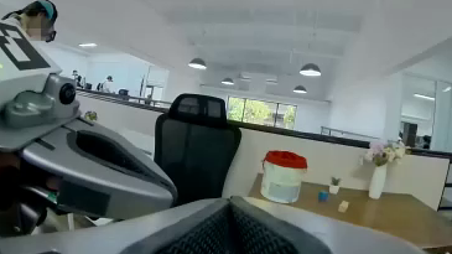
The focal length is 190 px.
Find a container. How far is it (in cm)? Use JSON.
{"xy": [284, 176], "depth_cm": 72.4}
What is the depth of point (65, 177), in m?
0.082
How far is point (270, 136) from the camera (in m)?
1.101
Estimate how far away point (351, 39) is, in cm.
427.5
